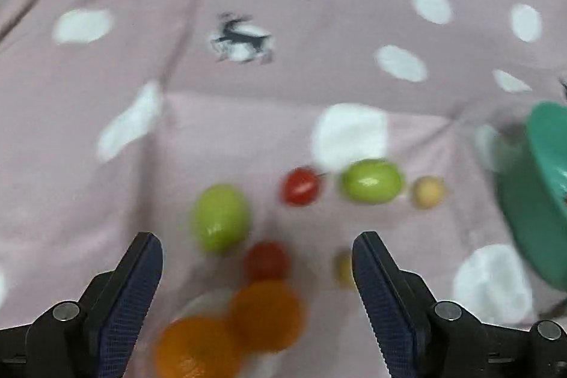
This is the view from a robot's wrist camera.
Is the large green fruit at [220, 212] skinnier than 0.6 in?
No.
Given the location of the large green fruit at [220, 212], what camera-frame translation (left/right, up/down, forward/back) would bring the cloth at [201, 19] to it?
Right: 1.8 in; down: 7.5 in; back: 7.8 in.
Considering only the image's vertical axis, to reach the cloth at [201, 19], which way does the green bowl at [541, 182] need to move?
Up.
